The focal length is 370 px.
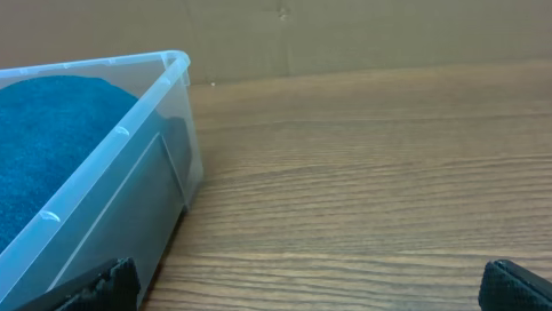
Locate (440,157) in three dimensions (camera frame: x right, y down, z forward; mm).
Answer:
(178, 2, 386)

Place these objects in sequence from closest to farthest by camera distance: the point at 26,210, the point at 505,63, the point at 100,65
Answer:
the point at 26,210 < the point at 100,65 < the point at 505,63

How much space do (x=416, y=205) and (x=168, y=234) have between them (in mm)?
230

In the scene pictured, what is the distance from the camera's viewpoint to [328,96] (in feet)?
1.794

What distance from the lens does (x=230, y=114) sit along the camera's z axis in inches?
21.59

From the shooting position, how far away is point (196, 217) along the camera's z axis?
0.379m

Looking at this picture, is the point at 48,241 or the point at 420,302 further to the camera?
the point at 420,302

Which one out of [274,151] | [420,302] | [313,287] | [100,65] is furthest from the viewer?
[274,151]

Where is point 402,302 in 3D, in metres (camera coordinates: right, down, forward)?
(0.092, 0.106, 0.262)

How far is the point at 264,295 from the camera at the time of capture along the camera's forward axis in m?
0.291

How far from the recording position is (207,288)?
30.6cm

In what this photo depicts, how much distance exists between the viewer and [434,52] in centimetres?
57.1

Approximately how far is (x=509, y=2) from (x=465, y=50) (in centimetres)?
8.9

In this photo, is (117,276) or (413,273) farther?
(413,273)

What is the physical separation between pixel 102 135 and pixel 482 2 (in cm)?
54.0

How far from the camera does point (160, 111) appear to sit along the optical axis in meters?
0.323

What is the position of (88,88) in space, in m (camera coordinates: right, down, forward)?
(-0.162, -0.059, 0.335)

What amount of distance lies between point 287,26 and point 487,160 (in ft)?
1.203

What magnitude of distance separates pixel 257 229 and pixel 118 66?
0.721ft

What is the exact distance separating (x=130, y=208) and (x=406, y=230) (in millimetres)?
223

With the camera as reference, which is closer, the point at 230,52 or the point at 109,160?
the point at 109,160

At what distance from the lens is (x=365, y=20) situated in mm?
563

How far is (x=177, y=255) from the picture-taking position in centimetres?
34.2
